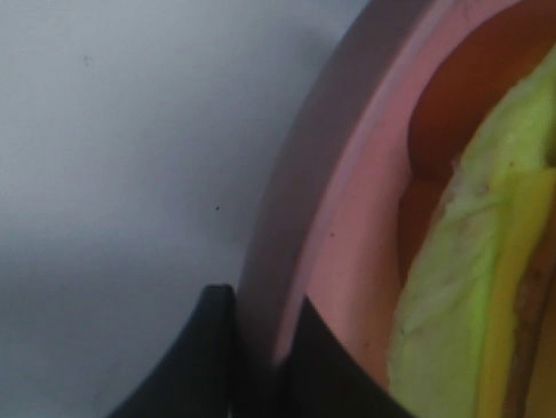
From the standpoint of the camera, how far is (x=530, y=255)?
12.7 cm

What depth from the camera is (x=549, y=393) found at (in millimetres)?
128

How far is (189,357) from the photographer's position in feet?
0.288

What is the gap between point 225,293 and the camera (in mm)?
112

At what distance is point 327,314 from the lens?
129 mm

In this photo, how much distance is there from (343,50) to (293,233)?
0.031 meters

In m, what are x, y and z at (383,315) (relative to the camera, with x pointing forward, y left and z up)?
(0.135, -0.024, -0.024)

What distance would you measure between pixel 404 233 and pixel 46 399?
177 mm

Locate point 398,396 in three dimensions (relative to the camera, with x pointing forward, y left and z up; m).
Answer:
(0.130, -0.026, -0.041)

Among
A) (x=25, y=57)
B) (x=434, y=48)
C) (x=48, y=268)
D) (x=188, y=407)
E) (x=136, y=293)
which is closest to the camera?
(x=188, y=407)

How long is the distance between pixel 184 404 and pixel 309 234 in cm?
2.9

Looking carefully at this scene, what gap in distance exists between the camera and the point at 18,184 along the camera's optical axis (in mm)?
203

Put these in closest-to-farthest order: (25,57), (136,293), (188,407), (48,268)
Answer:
(188,407)
(25,57)
(48,268)
(136,293)

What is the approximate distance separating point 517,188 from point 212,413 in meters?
0.080

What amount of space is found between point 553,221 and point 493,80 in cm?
3.2

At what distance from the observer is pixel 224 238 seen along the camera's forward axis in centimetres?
26.6

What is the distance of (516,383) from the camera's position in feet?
0.432

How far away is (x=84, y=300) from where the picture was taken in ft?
0.763

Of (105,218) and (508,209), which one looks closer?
(508,209)

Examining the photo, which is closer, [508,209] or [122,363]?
[508,209]

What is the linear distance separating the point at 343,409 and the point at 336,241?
5.3cm

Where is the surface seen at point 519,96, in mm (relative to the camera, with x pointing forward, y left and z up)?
(118, -49, 23)

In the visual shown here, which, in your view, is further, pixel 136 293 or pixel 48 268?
pixel 136 293
